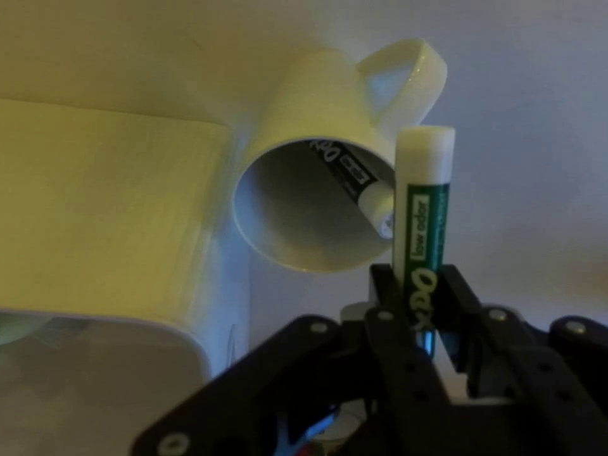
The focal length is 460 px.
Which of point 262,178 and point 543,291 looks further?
point 543,291

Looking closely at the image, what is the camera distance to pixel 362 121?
198mm

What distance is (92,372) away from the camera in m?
0.47

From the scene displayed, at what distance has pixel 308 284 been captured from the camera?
1.363 ft

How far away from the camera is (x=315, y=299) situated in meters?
0.43

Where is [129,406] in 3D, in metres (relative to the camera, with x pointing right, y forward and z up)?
(-0.164, 0.448, -0.169)

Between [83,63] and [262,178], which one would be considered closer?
[262,178]

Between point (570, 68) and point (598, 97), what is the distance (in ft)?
0.10

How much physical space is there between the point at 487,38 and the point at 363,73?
0.07m

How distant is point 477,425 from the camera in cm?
8.7

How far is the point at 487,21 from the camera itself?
0.25 metres

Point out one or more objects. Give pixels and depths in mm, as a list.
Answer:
- slim green-and-white plastic marker [424, 209]: 148 mm

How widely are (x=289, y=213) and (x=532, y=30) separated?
16.9cm

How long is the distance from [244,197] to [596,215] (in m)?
0.27

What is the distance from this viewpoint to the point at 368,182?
0.684 feet

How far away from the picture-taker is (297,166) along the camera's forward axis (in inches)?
10.93

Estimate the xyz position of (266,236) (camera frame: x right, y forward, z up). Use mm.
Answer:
(-19, 242, -4)

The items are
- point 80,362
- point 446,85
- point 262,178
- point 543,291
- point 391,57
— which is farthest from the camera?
point 80,362
